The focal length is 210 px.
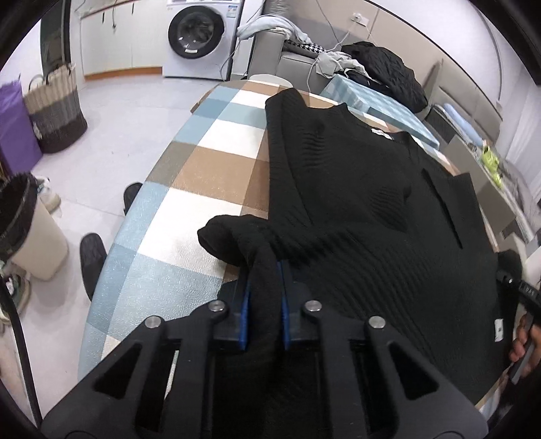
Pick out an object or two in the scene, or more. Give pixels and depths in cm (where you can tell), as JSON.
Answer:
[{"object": "black ribbed knit garment", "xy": [355, 188], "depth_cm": 23.1}, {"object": "checked table", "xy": [189, 168], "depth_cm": 19.5}, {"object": "washing machine", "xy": [200, 36]}, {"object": "bin", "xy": [24, 232]}]

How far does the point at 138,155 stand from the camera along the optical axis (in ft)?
2.906

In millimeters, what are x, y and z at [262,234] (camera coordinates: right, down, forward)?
(-1, 15, 144)

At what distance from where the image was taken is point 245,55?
1.324 meters

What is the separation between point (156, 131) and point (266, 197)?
113.1 cm

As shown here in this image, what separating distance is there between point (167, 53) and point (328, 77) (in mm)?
1446

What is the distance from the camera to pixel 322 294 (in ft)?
0.474

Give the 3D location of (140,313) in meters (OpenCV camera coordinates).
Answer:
(-0.082, 0.067, 0.108)

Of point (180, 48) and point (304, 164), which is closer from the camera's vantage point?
point (304, 164)

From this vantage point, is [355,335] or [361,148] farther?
[361,148]

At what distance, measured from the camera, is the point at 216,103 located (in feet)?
0.970

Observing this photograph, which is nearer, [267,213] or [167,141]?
[267,213]

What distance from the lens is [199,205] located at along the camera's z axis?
171 millimetres

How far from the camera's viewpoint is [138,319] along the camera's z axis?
0.105 m

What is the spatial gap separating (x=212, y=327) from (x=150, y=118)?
1.410 meters

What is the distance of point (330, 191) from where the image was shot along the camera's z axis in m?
0.215

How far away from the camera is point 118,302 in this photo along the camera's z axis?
0.108 meters

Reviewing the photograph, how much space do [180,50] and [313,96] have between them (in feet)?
5.557
